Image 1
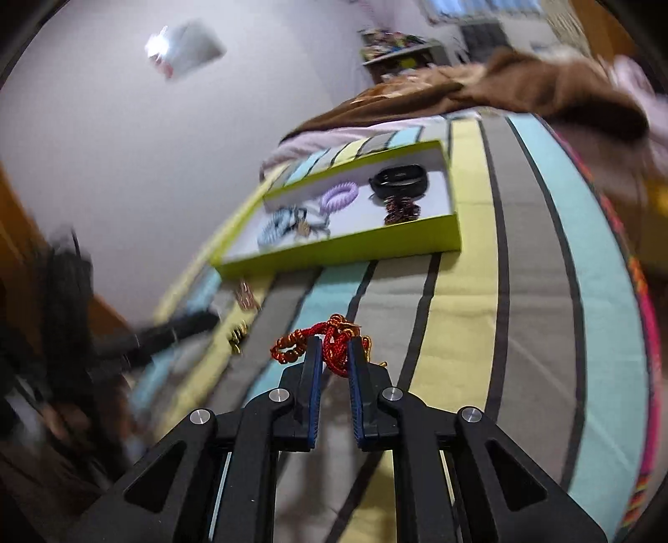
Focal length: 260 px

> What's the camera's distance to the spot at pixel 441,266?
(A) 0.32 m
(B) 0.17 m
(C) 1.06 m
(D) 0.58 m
(B) 0.17 m
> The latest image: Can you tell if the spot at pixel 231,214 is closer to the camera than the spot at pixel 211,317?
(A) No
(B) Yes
(A) No
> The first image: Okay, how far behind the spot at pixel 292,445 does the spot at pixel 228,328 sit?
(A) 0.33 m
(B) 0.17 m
(B) 0.17 m
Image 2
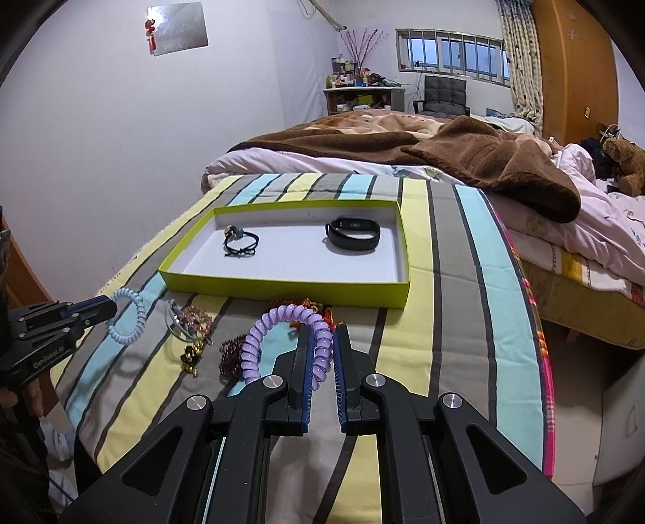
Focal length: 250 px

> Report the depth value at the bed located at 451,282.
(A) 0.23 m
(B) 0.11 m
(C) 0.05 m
(A) 0.23 m
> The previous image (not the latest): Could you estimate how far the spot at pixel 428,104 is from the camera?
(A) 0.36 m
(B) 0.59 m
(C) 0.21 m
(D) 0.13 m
(B) 0.59 m
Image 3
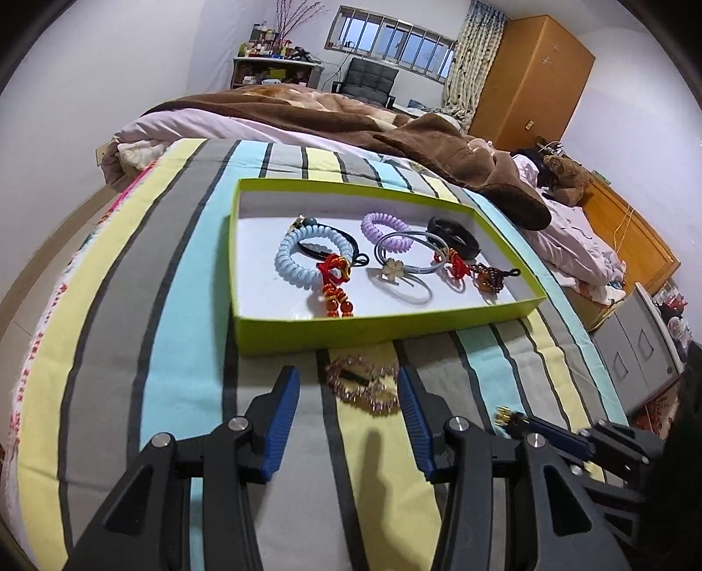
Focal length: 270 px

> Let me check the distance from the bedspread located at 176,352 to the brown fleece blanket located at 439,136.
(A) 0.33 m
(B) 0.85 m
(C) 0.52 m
(B) 0.85 m
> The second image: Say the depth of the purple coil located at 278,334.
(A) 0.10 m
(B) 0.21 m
(B) 0.21 m
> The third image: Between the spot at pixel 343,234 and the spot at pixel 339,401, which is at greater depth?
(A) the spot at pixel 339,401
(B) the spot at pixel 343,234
(B) the spot at pixel 343,234
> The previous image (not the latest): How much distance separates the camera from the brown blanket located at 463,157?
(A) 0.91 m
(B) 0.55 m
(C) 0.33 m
(B) 0.55 m
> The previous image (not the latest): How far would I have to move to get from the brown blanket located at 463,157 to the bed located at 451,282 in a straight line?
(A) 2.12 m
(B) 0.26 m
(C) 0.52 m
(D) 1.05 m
(C) 0.52 m
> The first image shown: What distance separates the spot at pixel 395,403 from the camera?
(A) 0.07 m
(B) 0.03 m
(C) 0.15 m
(A) 0.07 m
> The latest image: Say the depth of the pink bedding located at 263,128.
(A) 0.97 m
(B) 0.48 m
(B) 0.48 m
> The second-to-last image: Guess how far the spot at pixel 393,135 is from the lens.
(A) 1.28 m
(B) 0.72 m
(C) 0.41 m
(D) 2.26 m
(B) 0.72 m
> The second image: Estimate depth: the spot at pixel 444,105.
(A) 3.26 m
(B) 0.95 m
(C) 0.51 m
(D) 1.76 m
(D) 1.76 m
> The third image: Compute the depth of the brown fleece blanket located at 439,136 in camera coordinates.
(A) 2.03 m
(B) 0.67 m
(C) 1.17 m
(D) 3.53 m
(B) 0.67 m
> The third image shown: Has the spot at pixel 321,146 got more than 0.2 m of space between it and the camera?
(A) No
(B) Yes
(B) Yes
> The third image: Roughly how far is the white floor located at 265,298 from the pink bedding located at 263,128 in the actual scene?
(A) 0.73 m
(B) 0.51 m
(B) 0.51 m
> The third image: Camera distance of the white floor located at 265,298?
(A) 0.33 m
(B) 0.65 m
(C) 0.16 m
(C) 0.16 m
